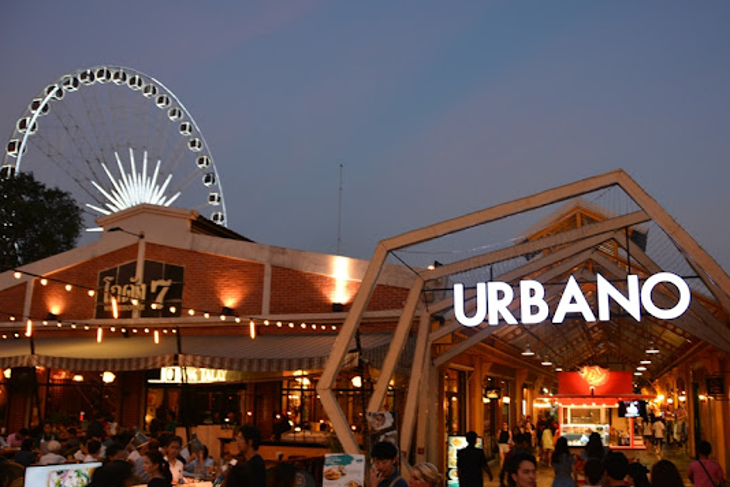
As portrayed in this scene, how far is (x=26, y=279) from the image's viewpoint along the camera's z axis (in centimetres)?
2186

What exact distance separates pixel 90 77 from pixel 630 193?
76.8ft

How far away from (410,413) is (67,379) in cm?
1314

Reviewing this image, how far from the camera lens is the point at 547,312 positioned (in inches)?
459

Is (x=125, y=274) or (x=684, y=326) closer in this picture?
(x=684, y=326)

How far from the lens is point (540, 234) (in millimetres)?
24843

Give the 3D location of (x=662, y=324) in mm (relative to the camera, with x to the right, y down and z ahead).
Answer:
(8231, 2251, 20408)

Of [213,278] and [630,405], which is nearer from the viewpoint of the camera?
[213,278]

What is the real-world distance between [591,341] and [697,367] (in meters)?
6.50

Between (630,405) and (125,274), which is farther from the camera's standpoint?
(630,405)

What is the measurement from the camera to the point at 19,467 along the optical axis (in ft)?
32.5

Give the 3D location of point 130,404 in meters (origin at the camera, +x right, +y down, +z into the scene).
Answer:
(-6.55, 4.50, 21.07)

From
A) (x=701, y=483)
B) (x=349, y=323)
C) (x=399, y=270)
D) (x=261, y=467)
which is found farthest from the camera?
(x=399, y=270)

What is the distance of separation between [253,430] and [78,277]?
16621 mm

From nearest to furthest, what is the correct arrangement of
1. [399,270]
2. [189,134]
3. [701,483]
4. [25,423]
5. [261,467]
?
[261,467], [701,483], [399,270], [25,423], [189,134]

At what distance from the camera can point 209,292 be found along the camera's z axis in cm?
1953

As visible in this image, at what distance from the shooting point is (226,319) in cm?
1879

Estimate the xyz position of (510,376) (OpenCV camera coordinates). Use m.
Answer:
(6.02, 5.51, 30.64)

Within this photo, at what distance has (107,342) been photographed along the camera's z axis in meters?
20.0

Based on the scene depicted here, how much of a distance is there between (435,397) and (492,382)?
12.7 m

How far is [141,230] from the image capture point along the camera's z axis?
20473 millimetres

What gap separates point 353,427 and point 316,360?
3289 mm

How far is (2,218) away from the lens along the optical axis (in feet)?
138
